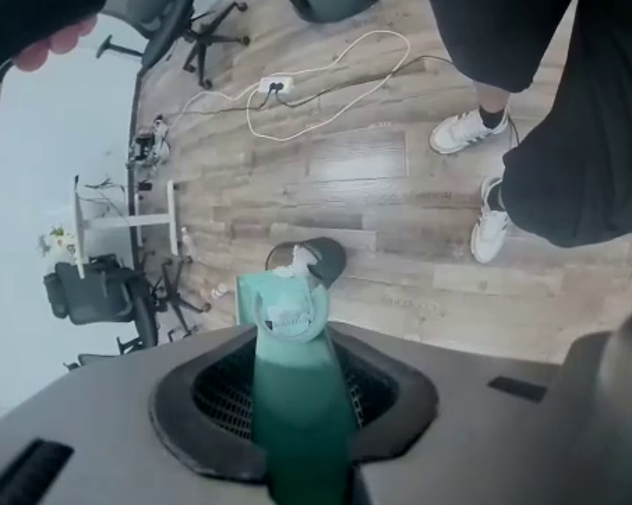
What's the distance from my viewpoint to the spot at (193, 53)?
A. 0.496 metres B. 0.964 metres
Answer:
B. 0.964 metres
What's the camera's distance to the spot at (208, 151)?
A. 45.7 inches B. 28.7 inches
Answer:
A. 45.7 inches
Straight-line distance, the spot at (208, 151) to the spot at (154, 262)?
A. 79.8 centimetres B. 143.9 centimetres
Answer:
B. 143.9 centimetres
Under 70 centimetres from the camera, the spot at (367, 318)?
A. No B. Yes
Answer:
A. No
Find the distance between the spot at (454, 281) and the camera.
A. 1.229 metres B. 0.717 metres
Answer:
B. 0.717 metres
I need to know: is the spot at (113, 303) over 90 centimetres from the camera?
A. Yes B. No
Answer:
A. Yes
